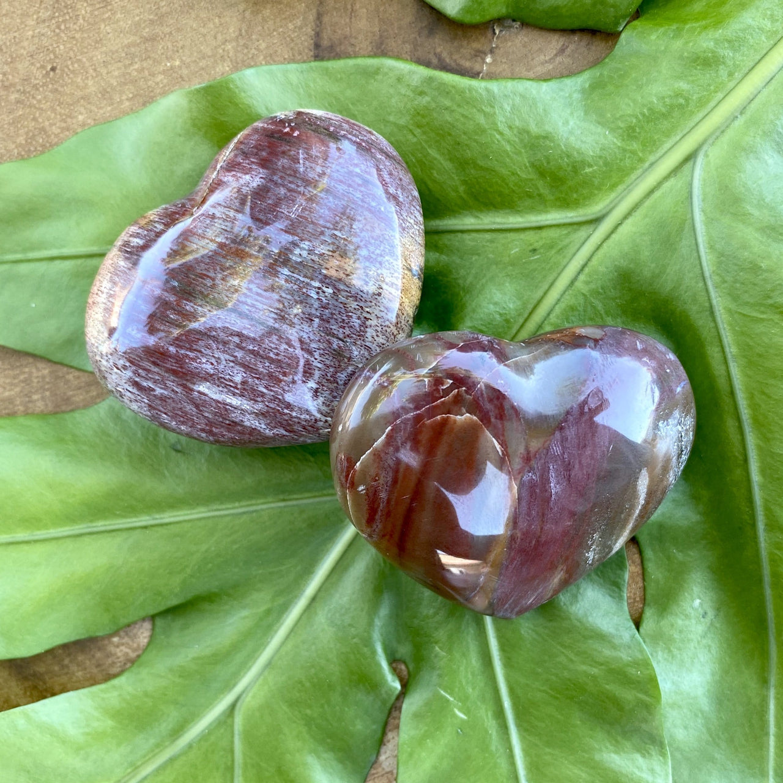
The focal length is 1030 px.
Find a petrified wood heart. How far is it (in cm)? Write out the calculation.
Pixel: (509, 455)
Endpoints: (337, 492), (695, 417)
Size in the image = √((695 − 337)² + (492 − 417)²) = 366 px
True size ≈ 7.3 cm
Distance = focal length × true size / size in the image = 1030 × 7.3 / 366 = 20.5 cm
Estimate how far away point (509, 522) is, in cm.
20.3
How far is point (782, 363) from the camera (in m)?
0.235
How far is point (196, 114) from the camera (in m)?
0.248
